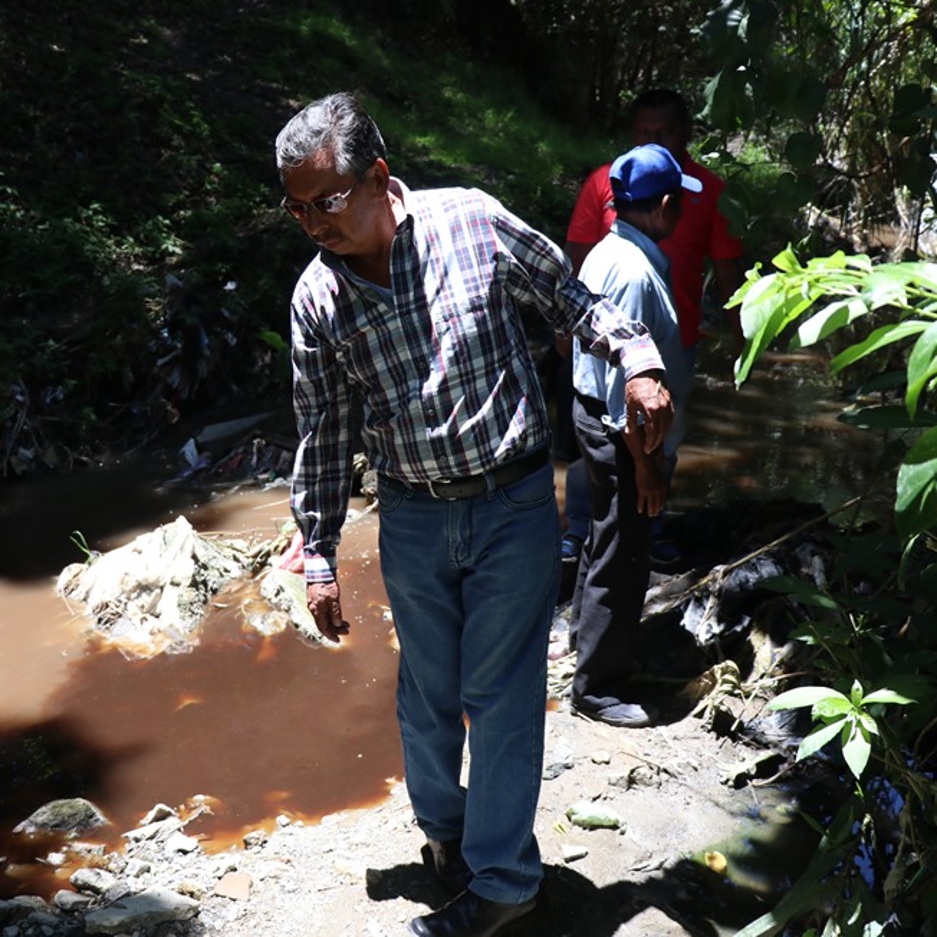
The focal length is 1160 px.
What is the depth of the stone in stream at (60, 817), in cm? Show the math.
Edges: (13, 829), (107, 820)
Real span ≈ 28.8 cm
Span in pixels = √((107 − 13)² + (829 − 820)²) = 94 px
Distance = focal length × real span ÷ span in pixels = 1160 × 28.8 ÷ 94 = 355.4 cm
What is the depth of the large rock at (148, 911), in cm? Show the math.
Edges: (84, 927), (198, 901)
Real span ≈ 30.1 cm
Span in pixels = √((198 − 84)² + (927 − 901)²) = 117 px
Distance = focal length × real span ÷ span in pixels = 1160 × 30.1 ÷ 117 = 298.4 cm
